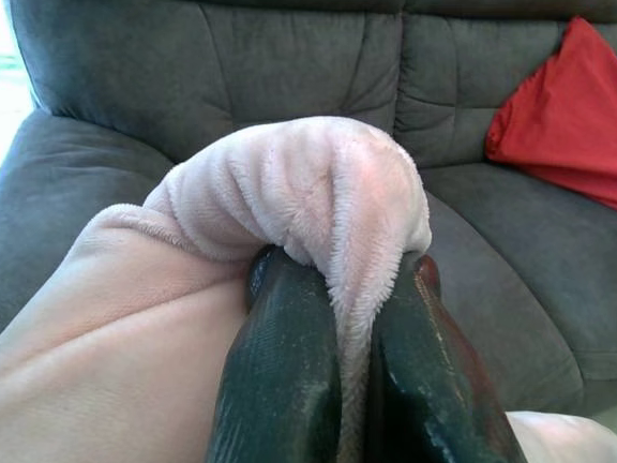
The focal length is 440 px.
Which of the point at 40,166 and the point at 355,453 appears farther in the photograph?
the point at 40,166

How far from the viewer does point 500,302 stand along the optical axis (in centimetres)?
63.2

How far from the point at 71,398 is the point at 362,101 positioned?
2.757 feet

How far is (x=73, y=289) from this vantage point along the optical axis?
10.1cm

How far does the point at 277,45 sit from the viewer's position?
0.744 meters

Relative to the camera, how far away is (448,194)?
2.885 feet

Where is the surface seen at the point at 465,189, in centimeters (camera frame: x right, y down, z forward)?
(32.4, -8.8, 89.1)

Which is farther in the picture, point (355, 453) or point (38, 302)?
point (38, 302)

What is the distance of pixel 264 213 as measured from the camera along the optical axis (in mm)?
81

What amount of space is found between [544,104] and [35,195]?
97.7cm

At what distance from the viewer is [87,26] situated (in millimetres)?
618

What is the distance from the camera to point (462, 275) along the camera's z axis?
65.2cm

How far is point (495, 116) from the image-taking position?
0.974 meters

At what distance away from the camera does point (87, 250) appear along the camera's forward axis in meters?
0.110

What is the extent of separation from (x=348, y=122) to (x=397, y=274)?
3.4 cm

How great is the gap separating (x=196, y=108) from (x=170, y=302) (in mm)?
649

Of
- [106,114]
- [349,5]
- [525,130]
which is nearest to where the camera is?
[106,114]

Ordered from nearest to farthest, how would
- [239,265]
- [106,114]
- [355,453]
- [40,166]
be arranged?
[355,453], [239,265], [40,166], [106,114]

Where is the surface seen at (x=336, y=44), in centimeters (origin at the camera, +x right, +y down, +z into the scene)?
(5.3, -35.0, 80.0)

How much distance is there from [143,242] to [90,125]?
64.4 centimetres

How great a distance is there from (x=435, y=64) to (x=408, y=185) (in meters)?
0.925

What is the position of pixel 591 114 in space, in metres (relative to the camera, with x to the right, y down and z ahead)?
(0.607, -0.251, 0.920)

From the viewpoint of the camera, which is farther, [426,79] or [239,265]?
[426,79]
